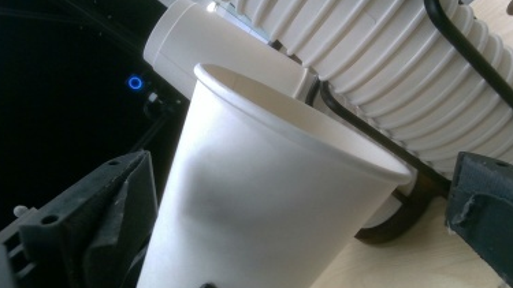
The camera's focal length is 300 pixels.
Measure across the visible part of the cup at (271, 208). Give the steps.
Actual size ≈ 6.4 cm
Edges: (169, 181), (356, 231)
Size in the image = √((356 - 169)² + (231 - 181)²) = 194 px
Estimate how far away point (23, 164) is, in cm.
117.8
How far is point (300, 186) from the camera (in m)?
0.081
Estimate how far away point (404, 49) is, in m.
0.154
